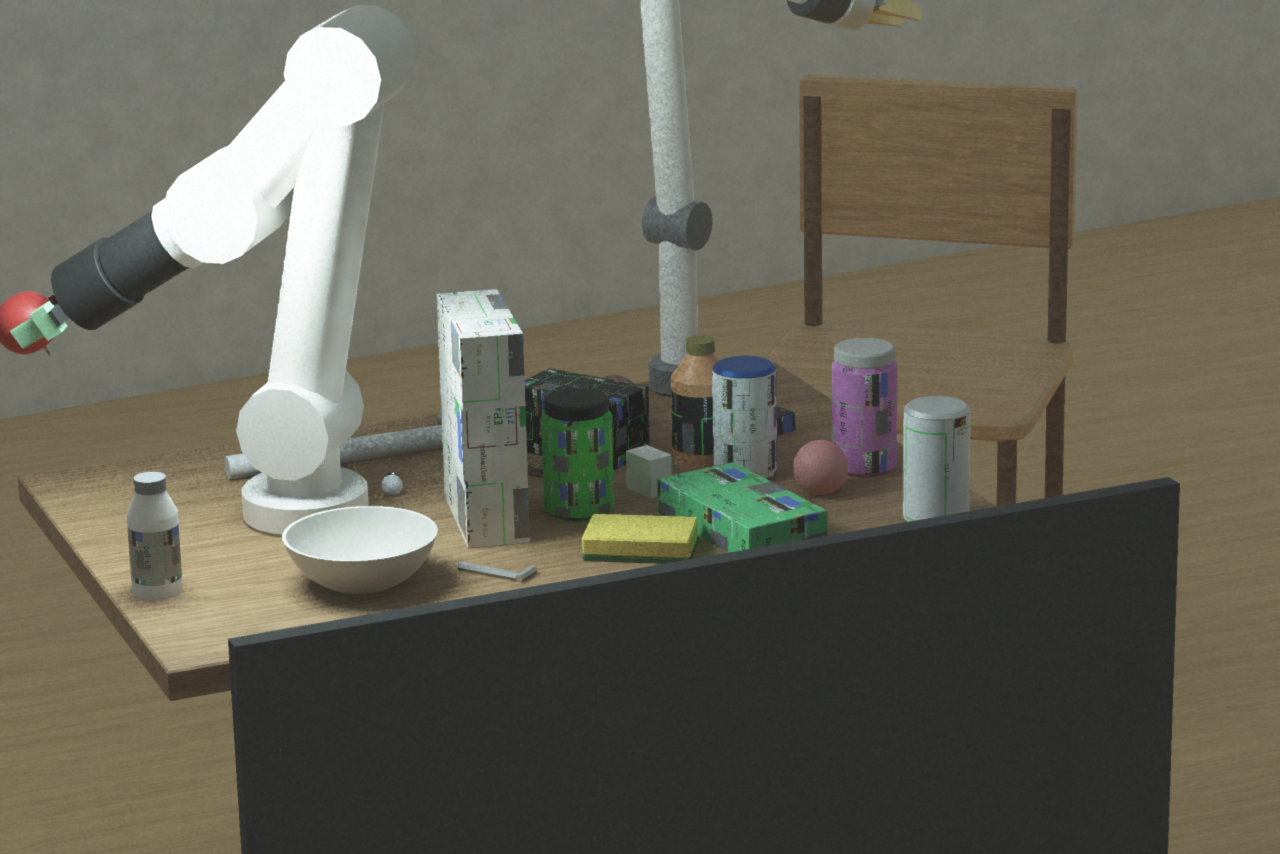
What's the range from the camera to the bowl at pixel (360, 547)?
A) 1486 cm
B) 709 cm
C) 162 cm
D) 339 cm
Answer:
D) 339 cm
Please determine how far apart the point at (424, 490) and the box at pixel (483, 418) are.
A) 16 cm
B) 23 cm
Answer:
B) 23 cm
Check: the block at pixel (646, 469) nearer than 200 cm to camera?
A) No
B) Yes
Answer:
A) No
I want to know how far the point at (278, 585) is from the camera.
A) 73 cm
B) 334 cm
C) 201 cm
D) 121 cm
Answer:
B) 334 cm
